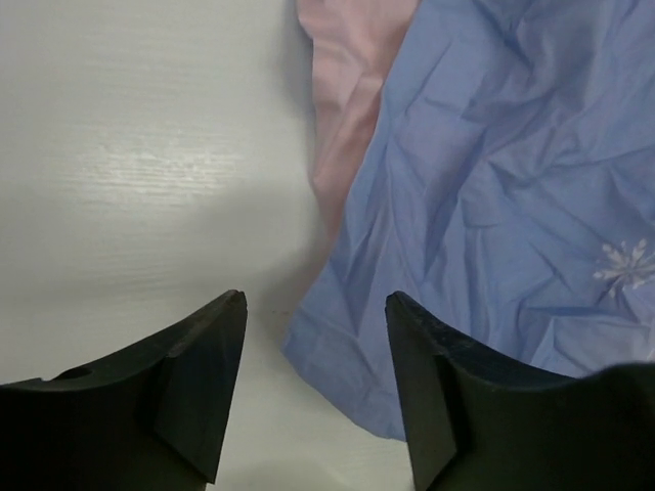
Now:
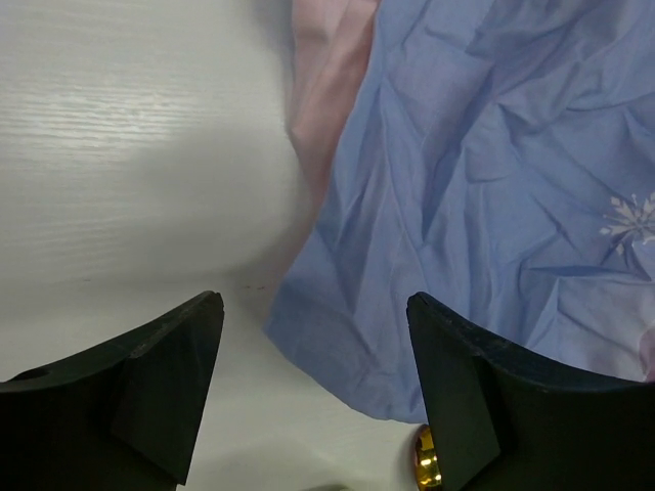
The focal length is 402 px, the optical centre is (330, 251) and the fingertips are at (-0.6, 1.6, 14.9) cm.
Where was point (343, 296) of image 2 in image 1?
[350, 321]
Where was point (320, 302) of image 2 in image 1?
[330, 326]
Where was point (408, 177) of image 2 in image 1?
[410, 221]
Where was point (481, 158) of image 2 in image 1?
[476, 206]
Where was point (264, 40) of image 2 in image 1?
[294, 109]
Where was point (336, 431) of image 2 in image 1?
[349, 453]
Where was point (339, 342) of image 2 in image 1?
[345, 361]
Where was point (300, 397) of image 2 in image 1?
[317, 418]
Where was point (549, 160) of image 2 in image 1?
[542, 209]
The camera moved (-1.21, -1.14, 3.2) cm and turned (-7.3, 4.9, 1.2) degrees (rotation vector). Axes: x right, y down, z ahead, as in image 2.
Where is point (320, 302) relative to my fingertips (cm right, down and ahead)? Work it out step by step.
Match in image 1: (330, 326)
Lens distortion: small
Corrected for the turn = (330, 326) rotated by (7.3, -4.9, -1.2) degrees = (297, 274)
Parallax in y = 274 - 302 = -28 px
Pixels from centre = 274 - 251 = 23 px
Depth = (focal length × move down - pixels from centre × move ahead) / parallax = (402 × (-1.14) - 23 × 3.2) / (-28) = (-458.28 - 73.6) / (-28) = -531.88 / (-28) = 19.0 cm
Right of the camera = (x - centre x) × depth / focal length = (320 - 330) × 19.0 / 402 = -0.5 cm
Down from the camera = (y - centre y) × depth / focal length = (302 - 251) × 19.0 / 402 = 2.4 cm
From the fingertips = (right, down, depth) - fingertips = (-0.5, 2.4, 19.0) - (-0.6, 1.6, 14.9) = (0.1, 0.8, 4.1) cm
Between the fingers? no
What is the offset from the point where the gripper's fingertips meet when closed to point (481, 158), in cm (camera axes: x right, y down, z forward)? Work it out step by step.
Match in image 1: (476, 206)
Lens distortion: small
Corrected for the turn = (476, 206) rotated by (7.3, -4.9, -1.2) degrees = (439, 152)
Parallax in x = 439 - 481 = -42 px
Pixels from centre = 439 - 330 = 109 px
Depth = (focal length × move right - pixels from centre × move ahead) / parallax = (402 × (-1.21) - 109 × 3.2) / (-42) = (-486.42 - 348.8) / (-42) = -835.22 / (-42) = 19.9 cm
Right of the camera = (x - centre x) × depth / focal length = (481 - 330) × 19.9 / 402 = 7.5 cm
Down from the camera = (y - centre y) × depth / focal length = (158 - 251) × 19.9 / 402 = -4.6 cm
From the fingertips = (right, down, depth) - fingertips = (7.5, -4.6, 19.9) - (-0.6, 1.6, 14.9) = (8.1, -6.2, 5.0) cm
Between the fingers? no
